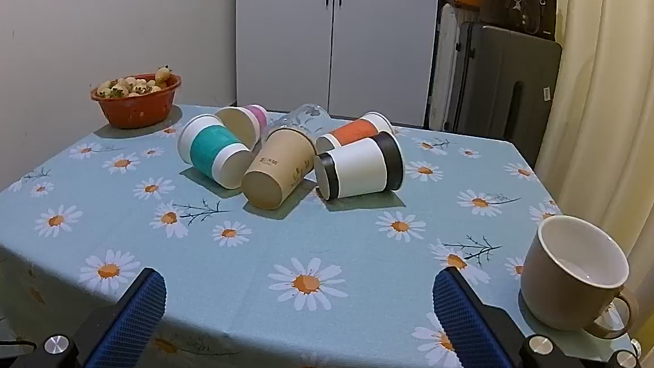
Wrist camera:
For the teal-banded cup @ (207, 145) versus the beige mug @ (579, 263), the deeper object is the teal-banded cup.
